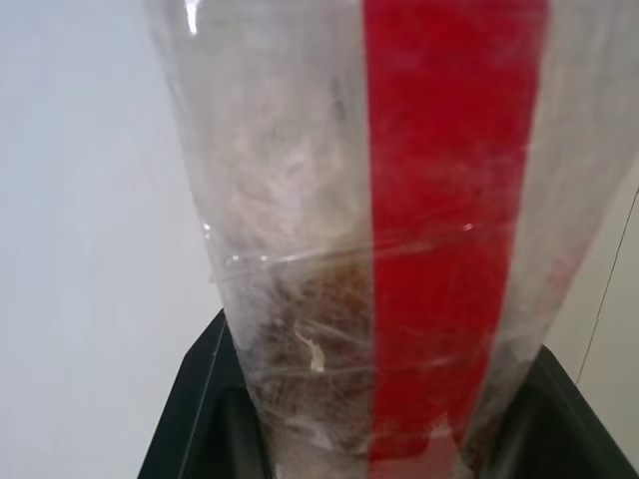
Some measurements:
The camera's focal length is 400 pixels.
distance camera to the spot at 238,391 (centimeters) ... 6.4
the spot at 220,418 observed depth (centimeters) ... 6.3
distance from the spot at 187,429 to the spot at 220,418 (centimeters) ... 0.6
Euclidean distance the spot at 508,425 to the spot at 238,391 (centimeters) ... 4.7
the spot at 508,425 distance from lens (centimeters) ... 6.9
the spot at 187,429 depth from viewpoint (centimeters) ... 5.9
